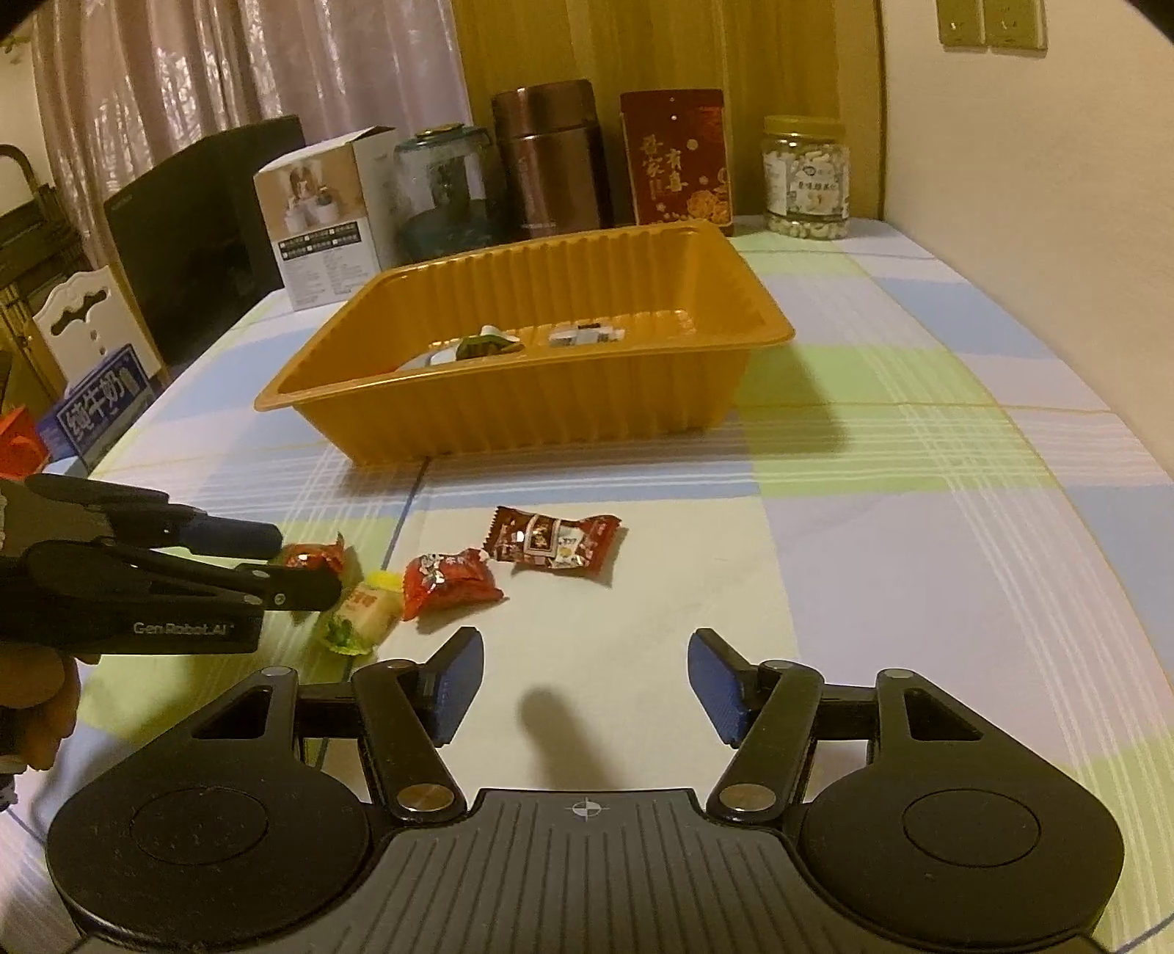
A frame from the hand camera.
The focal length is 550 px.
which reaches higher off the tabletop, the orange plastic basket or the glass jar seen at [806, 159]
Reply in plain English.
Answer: It's the glass jar.
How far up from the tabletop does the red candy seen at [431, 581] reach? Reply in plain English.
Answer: I'd say 0.018 m.
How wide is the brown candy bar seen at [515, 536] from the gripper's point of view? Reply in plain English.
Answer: It's about 0.021 m across.
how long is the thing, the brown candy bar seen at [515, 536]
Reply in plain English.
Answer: I'd say 0.051 m.
